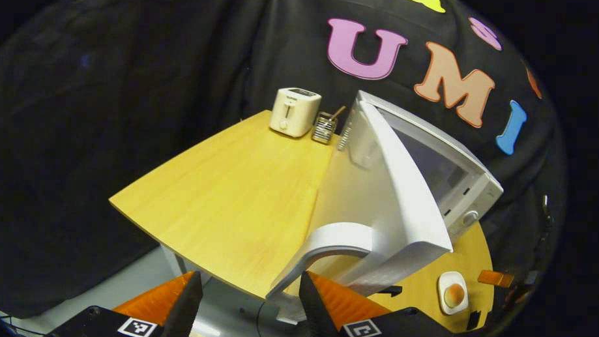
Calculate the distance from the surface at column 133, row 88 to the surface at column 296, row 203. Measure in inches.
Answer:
Approximately 20.8 inches
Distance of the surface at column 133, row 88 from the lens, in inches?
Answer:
Approximately 15.0 inches
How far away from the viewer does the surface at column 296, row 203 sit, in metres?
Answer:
Approximately 0.414 metres
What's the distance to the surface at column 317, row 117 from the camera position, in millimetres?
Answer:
Approximately 753 millimetres
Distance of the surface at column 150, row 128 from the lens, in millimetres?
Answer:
Approximately 492 millimetres
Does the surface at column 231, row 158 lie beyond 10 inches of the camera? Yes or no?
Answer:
Yes
